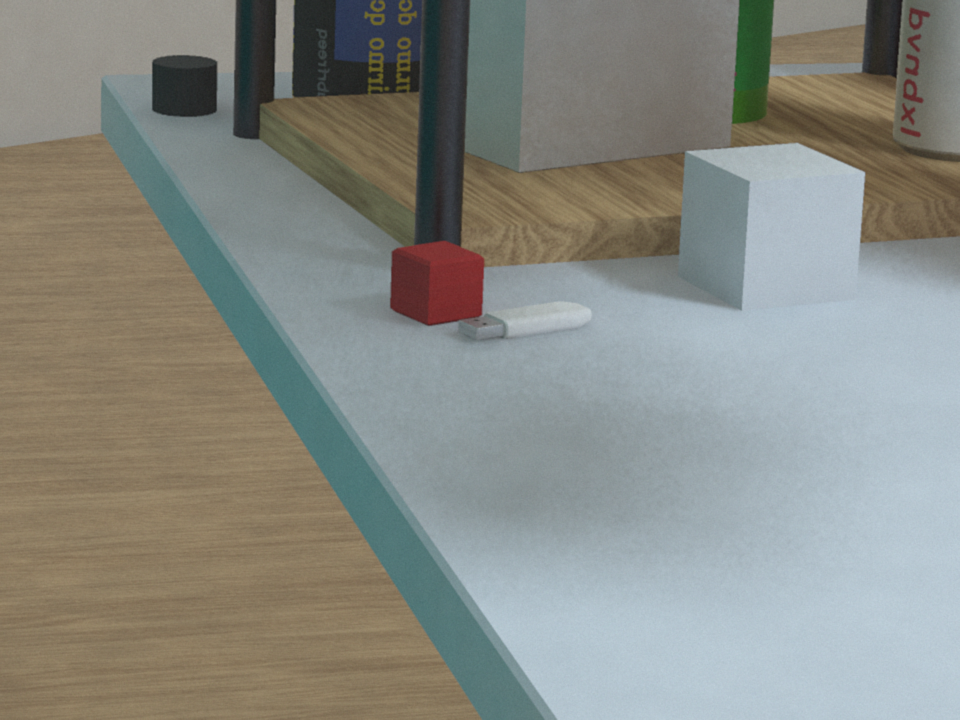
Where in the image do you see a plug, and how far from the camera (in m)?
(526, 321), 1.219 m

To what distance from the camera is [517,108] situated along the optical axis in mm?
1388

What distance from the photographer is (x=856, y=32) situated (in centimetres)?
516.2

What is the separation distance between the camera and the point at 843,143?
4.826ft

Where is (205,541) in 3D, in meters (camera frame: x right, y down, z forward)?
(-0.235, 0.155, 2.870)

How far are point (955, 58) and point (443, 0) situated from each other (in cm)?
27.1

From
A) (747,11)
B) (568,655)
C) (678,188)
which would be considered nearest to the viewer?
(568,655)

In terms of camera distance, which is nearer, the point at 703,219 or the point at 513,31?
the point at 703,219

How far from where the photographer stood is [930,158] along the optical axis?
144.8 centimetres

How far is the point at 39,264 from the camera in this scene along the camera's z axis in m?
3.70

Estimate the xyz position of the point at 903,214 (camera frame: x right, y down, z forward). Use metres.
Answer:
(0.173, -0.060, 1.374)

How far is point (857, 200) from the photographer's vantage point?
127.5 centimetres

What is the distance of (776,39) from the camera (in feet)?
16.68

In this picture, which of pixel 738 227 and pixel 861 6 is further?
pixel 861 6

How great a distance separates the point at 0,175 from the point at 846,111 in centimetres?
265.9

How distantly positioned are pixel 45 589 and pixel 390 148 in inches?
54.47

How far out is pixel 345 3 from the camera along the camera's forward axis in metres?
1.53

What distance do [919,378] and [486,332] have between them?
0.16 metres

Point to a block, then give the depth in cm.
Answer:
(437,283), 122.5 cm
